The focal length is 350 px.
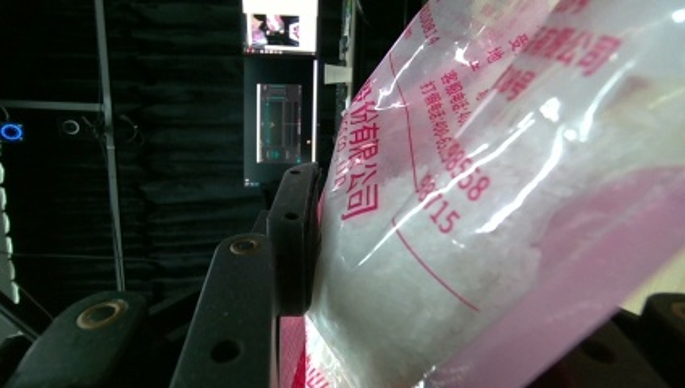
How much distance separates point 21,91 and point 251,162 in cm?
136.3

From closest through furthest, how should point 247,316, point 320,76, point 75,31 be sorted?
point 247,316
point 320,76
point 75,31

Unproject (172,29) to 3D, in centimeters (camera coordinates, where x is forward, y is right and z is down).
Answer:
(184.1, -90.0, -86.9)

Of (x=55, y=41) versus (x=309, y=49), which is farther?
(x=55, y=41)

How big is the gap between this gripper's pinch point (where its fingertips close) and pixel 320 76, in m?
1.541

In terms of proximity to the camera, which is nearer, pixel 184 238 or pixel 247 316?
pixel 247 316

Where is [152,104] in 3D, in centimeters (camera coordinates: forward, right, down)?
(190.7, -103.7, -49.3)

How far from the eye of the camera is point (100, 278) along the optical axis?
2087 millimetres

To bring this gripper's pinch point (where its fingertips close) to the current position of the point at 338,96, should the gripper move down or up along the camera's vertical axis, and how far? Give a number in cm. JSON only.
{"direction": "up", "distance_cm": 39.8}

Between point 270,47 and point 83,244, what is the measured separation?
1.600 meters

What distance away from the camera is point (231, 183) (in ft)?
6.495

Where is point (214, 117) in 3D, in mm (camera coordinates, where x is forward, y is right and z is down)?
(1914, -701, -422)

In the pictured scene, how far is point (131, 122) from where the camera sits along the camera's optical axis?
1.917 m

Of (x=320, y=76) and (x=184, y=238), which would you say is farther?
(x=184, y=238)

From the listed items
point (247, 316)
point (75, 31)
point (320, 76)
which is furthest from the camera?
point (75, 31)

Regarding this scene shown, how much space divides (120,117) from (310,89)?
1.122m

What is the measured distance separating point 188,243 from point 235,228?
0.296 meters

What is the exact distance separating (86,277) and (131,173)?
27.98 inches

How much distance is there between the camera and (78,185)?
197.3 cm

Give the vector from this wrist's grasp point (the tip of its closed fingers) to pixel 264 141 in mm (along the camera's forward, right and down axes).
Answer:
(1544, -373, -244)

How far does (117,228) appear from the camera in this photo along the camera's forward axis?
2.021m

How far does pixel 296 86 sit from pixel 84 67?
1.208 meters

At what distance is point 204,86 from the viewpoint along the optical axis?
1.891 meters

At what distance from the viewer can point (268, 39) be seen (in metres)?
1.593

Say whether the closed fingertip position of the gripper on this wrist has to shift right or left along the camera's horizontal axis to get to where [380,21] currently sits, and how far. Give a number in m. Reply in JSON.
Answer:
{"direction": "right", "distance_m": 0.152}

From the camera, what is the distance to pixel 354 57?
121.6 cm

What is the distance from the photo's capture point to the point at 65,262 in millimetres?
2064
